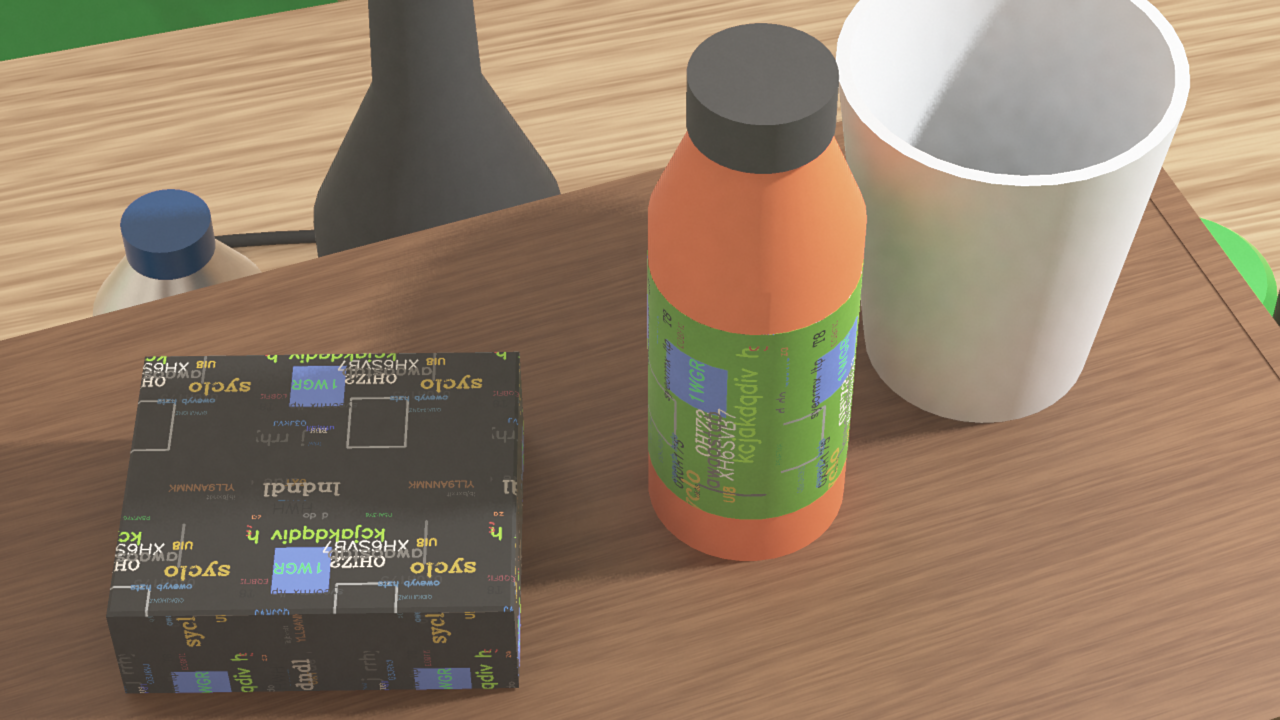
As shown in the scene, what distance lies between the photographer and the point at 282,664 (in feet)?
1.85

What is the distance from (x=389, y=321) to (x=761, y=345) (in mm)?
135

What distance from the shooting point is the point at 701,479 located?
580 mm

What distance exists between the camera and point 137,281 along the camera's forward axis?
0.88m

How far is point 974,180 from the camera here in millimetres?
552

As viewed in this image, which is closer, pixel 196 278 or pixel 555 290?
pixel 555 290

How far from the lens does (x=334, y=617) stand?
553mm

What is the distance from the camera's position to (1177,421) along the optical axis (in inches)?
24.59

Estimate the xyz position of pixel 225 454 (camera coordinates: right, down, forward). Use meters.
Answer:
(-0.091, 0.021, 0.580)

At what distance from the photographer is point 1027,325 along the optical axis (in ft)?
1.95

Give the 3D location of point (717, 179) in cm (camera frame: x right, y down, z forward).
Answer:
(1.5, -3.6, 52.4)

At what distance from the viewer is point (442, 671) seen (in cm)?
56.8

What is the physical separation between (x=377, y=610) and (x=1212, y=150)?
62.9 centimetres

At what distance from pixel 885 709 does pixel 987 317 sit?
91 mm

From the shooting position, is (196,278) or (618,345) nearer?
(618,345)

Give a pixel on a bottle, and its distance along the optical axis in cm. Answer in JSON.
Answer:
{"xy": [753, 300], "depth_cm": 53.4}

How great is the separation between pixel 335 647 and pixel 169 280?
34.3 cm

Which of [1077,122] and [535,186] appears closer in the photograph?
[1077,122]
